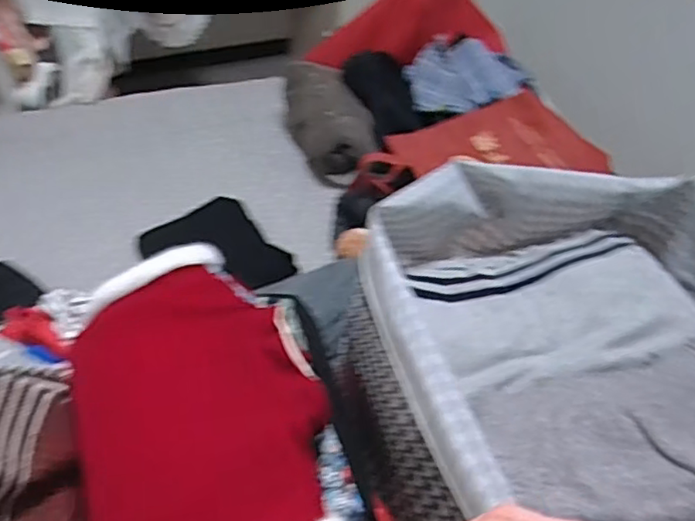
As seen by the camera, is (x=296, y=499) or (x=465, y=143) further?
(x=465, y=143)

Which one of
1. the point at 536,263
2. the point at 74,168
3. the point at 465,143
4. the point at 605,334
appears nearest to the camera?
the point at 605,334

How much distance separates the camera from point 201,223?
1.408 m

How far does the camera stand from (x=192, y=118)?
1777 millimetres

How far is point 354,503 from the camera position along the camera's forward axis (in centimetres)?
55.2

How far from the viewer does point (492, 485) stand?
0.477m

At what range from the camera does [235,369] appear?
1.987 ft

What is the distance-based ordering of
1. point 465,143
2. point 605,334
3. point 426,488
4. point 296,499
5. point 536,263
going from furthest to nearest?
point 465,143 → point 536,263 → point 605,334 → point 426,488 → point 296,499

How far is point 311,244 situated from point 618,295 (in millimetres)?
800

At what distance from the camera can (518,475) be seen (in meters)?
0.555

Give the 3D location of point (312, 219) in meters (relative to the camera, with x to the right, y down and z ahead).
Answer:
(-0.084, -0.100, 1.494)

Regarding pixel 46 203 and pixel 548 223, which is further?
pixel 46 203

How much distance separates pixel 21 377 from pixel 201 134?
3.861ft

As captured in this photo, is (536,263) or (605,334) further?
(536,263)

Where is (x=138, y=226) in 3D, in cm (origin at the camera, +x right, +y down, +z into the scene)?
(-50.2, -8.3, 148.8)

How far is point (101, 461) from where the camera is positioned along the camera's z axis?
574 millimetres

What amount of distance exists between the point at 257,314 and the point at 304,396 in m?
0.122

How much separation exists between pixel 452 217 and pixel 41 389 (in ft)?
1.707

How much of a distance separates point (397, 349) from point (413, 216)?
19.3cm

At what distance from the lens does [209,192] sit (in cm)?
157.4

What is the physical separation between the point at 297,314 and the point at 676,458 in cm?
43.8

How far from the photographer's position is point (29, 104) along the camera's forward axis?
173.4 cm

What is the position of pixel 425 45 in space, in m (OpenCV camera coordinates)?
(0.212, -0.585, 1.683)
